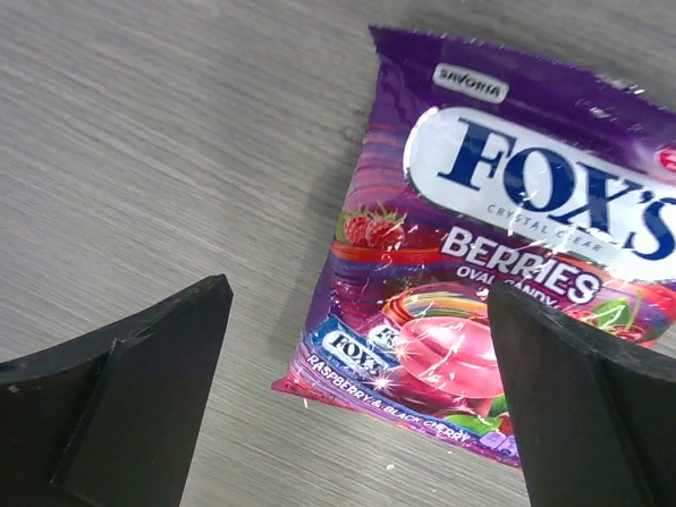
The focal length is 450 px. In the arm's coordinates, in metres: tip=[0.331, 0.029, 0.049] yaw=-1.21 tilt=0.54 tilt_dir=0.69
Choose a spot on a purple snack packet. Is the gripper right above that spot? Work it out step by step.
Purple snack packet: pixel (517, 169)
Spot straight below the gripper: (362, 274)
Gap right in the picture ≈ 0.048 m
Gap up in the picture ≈ 0.041 m
Picture right, in the arm's axes = (cos(yaw), sin(yaw)) = (cos(-1.21), sin(-1.21)) = (0.353, -0.936)
Picture up, in the arm's axes = (-sin(yaw), cos(yaw)) = (0.936, 0.353)
Move = gap right · picture right + gap up · picture up = 0.048 · (0.353, -0.936) + 0.041 · (0.936, 0.353) = (0.055, -0.030) m
Target = tip + move = (0.331, 0.029) + (0.055, -0.030) = (0.386, -0.001) m
Length of the move = √(0.055² + (-0.030)²) = 0.063 m
Lined up (within 0.02 m)? 0.063 ≥ 0.02, so no
